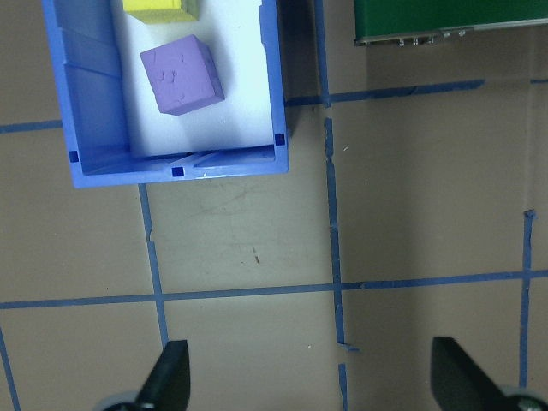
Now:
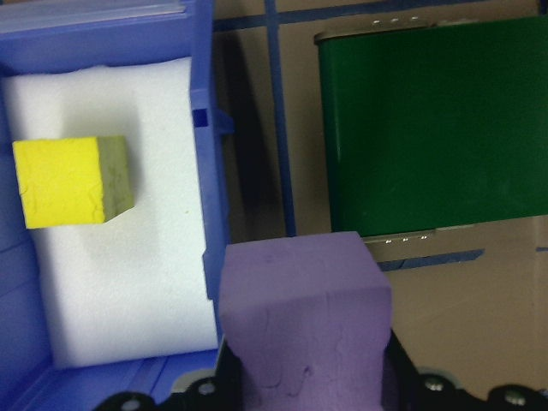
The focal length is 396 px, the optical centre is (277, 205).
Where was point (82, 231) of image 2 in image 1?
[156, 43]
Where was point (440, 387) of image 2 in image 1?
on the gripper
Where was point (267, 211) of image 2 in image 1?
[303, 40]
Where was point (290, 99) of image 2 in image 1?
out of view
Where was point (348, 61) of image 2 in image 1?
out of view
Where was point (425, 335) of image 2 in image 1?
[430, 155]
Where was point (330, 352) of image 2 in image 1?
out of view
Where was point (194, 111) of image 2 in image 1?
out of view
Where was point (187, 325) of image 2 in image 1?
[234, 126]
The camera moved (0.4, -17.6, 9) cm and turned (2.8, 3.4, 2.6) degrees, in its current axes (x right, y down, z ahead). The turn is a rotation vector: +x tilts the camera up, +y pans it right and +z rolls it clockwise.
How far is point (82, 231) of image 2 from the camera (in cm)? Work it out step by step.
Same point in image 1: (156, 43)
Lens distortion: small
With the camera's turn undone = (156, 43) rotated by (-2.8, -3.4, -2.6) degrees = (125, 68)
Disparity in y = 68 - 231 = -163 px
Pixels from centre = 68 - 205 = -137 px
Depth = (focal length × move down - pixels from centre × move ahead) / disparity = (396 × (-17.6) - (-137) × 9) / (-163) = (-6969.6 - (-1233)) / (-163) = -5736.6 / (-163) = 35.2 cm
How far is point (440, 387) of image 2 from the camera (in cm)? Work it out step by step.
Same point in image 1: it moves with the camera, so can't triangulate
Estimated depth ≈ 10.8 cm
